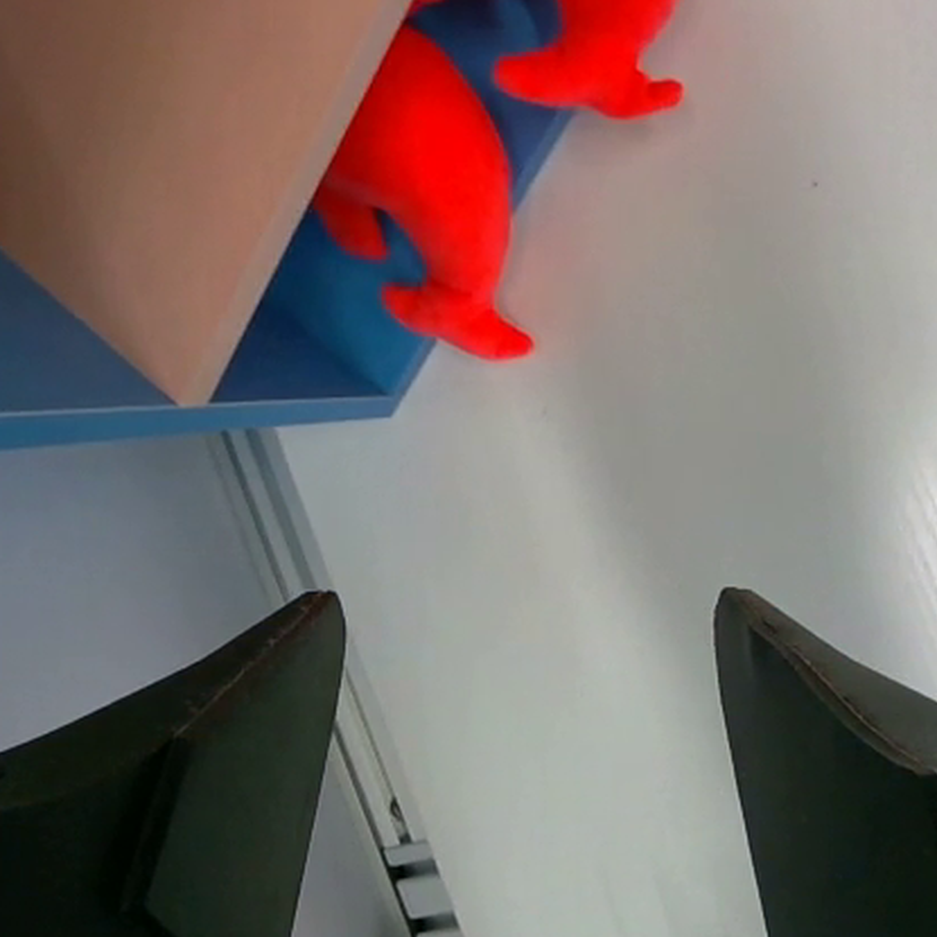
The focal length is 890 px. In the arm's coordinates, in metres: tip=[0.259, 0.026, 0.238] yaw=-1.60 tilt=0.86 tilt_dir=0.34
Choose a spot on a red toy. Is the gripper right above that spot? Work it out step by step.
Red toy: pixel (615, 1)
Spot straight below the gripper: (745, 504)
Offset right in the image ≈ -0.036 m
Offset up in the image ≈ 0.175 m
Image right, in the arm's axes = (cos(yaw), sin(yaw)) = (cos(-1.60), sin(-1.60)) = (-0.029, -1.000)
Image up, in the arm's axes = (-sin(yaw), cos(yaw)) = (1.000, -0.029)
Move = offset right · image right + offset up · image up = -0.036 · (-0.029, -1.000) + 0.175 · (1.000, -0.029) = (0.176, 0.031) m
Goal = tip + move = (0.259, 0.026) + (0.176, 0.031) = (0.435, 0.057) m
Length of the move = √(0.176² + 0.031²) = 0.179 m
Lined up (within 0.02 m)? 0.179 ≥ 0.02, so no
